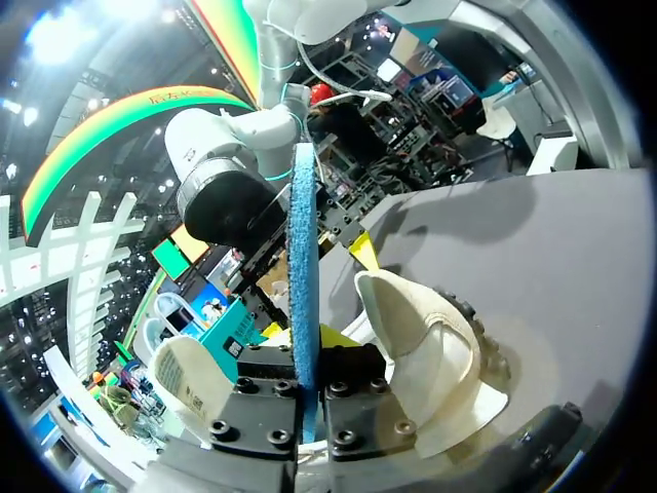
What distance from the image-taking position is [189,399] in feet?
0.319

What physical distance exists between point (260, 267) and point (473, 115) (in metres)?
4.356

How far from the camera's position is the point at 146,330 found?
4.382 metres

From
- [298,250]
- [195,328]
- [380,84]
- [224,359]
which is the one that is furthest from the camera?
[195,328]

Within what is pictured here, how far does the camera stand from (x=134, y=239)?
5092 mm

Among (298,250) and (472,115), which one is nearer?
(298,250)

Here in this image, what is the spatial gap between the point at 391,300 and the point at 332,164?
233.0 centimetres

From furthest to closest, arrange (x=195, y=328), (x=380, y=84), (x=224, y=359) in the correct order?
(x=195, y=328), (x=380, y=84), (x=224, y=359)

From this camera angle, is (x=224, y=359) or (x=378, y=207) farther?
(x=378, y=207)

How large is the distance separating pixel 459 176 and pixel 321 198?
2.810 m

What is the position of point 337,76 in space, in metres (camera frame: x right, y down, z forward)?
(0.194, -1.966, 1.964)

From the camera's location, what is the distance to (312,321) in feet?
0.211

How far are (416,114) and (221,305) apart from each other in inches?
225.16

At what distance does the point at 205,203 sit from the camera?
14.1 centimetres

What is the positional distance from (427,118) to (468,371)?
9.579ft

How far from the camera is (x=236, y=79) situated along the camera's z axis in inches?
155.35

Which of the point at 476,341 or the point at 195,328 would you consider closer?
the point at 476,341

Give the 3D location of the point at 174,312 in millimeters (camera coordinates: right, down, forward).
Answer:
(-4107, 1881, 4881)

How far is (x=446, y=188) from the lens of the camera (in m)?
0.419

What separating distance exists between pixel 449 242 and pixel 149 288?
8176mm

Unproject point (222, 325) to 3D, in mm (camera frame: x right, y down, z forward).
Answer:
(-241, 195, 470)

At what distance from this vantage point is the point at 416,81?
138.19 inches

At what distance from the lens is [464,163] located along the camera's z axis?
87.28 inches
